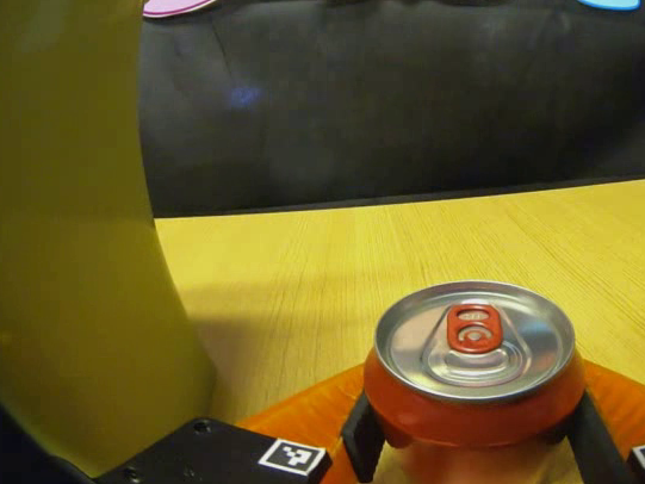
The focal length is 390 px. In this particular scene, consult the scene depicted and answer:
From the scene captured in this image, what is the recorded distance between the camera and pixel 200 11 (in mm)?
474

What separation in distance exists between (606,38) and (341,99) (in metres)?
0.465

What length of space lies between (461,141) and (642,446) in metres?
0.556

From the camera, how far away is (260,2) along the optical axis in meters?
0.463

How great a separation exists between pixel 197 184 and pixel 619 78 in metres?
0.758

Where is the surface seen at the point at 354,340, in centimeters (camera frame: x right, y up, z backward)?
(1.7, -7.5, -25.0)

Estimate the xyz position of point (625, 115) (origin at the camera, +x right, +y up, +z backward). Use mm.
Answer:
(518, 249, -464)

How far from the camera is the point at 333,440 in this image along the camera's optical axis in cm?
9.5

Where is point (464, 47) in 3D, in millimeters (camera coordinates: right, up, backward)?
(190, 328, -459)

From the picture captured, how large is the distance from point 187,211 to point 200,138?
0.145 metres

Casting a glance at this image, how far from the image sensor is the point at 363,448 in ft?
0.326

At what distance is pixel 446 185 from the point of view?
1.897 feet

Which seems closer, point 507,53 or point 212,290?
point 212,290

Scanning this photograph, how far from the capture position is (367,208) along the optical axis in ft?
1.590

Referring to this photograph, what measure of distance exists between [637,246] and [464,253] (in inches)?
6.81

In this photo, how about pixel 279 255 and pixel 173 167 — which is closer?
pixel 279 255

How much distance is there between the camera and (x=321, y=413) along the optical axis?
11.1 centimetres

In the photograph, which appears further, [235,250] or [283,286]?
[235,250]

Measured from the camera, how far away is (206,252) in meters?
0.418

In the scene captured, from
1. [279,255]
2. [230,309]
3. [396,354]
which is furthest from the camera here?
[279,255]

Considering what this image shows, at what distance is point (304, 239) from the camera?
0.419 m

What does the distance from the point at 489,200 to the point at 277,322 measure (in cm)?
32.4

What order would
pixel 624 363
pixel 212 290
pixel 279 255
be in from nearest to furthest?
pixel 624 363 < pixel 212 290 < pixel 279 255
